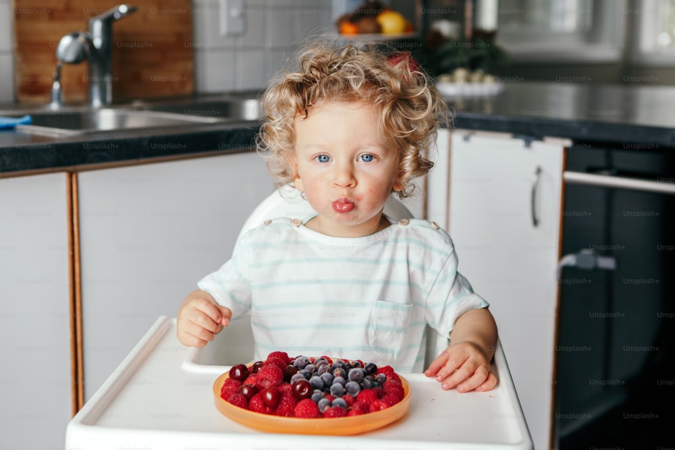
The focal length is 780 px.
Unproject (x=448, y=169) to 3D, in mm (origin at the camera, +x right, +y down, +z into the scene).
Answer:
(288, -146, 2037)

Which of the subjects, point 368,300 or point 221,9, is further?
point 221,9

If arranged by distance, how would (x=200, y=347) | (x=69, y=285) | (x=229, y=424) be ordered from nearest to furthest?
(x=229, y=424) → (x=200, y=347) → (x=69, y=285)

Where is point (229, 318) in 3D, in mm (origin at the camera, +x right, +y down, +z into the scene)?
(-136, 118, 994)

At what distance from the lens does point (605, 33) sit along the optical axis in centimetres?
433

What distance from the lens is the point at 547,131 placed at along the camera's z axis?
1.80 meters

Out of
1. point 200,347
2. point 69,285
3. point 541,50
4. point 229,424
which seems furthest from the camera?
point 541,50

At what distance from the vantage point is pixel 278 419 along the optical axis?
0.68m

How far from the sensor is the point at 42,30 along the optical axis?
2.11m

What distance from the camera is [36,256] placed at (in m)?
1.42

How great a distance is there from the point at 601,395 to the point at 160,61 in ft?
5.23

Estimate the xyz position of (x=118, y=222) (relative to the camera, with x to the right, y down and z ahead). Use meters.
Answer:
(-0.43, 0.00, 1.55)

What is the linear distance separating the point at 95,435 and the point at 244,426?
131 mm

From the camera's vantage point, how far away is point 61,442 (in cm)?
151

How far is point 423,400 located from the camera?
783 mm

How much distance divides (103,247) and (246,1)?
1347mm

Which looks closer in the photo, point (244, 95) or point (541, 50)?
point (244, 95)

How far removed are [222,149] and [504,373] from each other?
1033 millimetres

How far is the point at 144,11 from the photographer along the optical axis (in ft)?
7.66

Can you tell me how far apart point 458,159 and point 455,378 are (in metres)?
1.24

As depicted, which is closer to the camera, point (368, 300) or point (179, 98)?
point (368, 300)

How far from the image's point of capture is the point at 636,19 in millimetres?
4438

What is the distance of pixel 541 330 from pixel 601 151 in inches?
17.8
